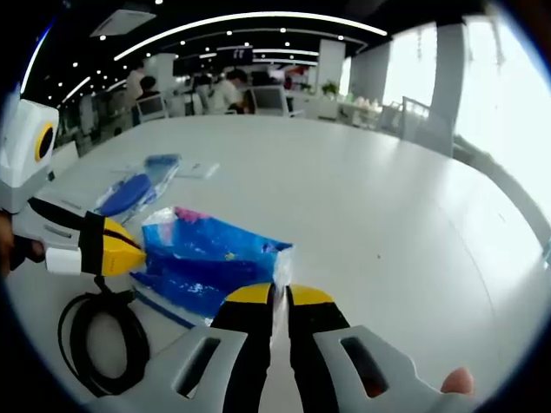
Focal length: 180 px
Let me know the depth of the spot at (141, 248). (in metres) 0.129
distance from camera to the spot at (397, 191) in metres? 0.293
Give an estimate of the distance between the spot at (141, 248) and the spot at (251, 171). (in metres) 0.223
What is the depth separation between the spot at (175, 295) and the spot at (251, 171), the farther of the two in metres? 0.191
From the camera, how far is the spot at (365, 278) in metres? 0.154
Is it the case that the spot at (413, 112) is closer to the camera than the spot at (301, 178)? no
